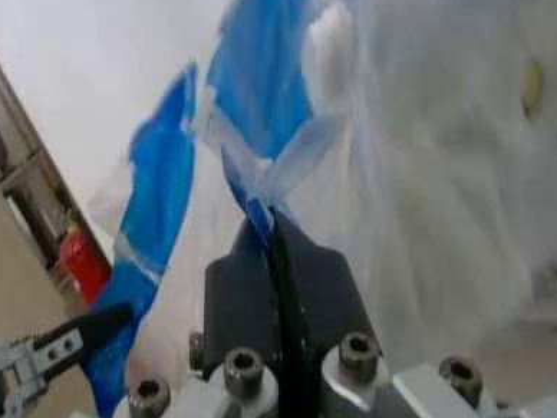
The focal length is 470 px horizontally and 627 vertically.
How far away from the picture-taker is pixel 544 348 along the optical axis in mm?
526

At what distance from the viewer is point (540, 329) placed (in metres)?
0.511

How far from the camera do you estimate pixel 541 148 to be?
0.427 meters

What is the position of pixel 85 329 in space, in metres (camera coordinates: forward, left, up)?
(0.282, 0.124, -0.058)

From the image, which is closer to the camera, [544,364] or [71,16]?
[544,364]

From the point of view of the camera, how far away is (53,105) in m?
0.847

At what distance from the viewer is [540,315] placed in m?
0.454

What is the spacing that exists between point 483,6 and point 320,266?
1.144 feet

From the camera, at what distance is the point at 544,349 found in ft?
1.726

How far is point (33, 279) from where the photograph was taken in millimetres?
1982

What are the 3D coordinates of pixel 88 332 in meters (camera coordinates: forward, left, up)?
(0.282, 0.122, -0.059)

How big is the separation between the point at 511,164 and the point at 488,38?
0.086 metres

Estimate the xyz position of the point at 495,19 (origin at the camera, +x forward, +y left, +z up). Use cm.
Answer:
(40.6, -17.1, 11.3)

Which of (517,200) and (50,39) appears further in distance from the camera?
(50,39)

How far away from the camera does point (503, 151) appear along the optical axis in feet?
1.421

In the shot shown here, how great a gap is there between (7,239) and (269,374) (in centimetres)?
217.9

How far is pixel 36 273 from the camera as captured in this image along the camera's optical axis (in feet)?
6.572

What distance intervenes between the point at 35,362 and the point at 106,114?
57.7 cm

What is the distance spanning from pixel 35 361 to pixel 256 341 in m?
0.214

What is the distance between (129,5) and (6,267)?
64.55 inches
